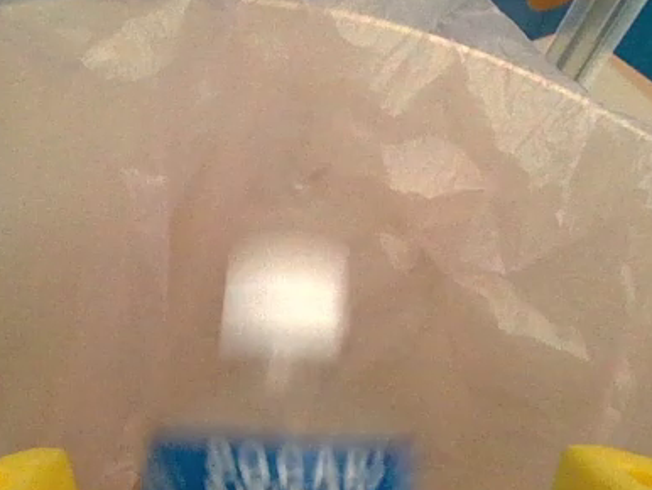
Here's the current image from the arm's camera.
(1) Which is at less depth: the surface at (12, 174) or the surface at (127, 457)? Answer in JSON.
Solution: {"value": "surface at (12, 174)"}
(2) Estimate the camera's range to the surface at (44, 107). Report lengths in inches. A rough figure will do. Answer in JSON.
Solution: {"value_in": 6}
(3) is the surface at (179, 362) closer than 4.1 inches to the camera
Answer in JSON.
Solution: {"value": false}
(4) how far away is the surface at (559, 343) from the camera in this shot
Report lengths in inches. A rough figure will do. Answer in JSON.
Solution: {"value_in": 8}
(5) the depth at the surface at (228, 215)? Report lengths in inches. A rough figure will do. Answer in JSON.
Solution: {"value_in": 8}
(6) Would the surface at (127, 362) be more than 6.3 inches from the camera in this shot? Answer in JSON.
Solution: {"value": true}
